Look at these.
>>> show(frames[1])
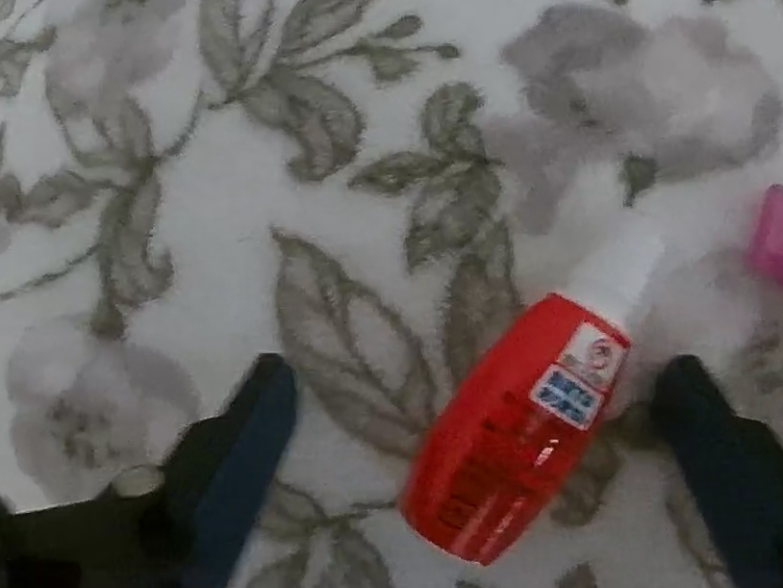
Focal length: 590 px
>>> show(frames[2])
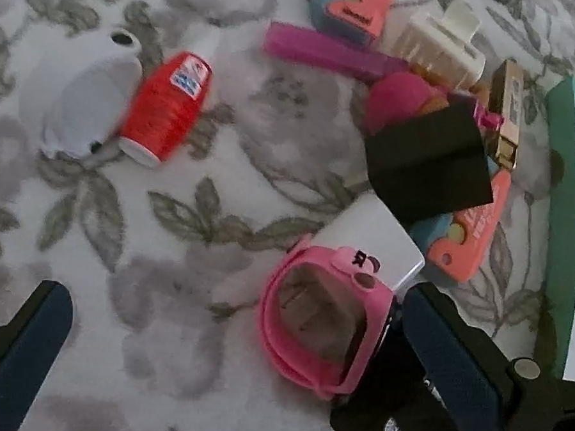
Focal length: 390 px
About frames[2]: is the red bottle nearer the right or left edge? left
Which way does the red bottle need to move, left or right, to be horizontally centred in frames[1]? left
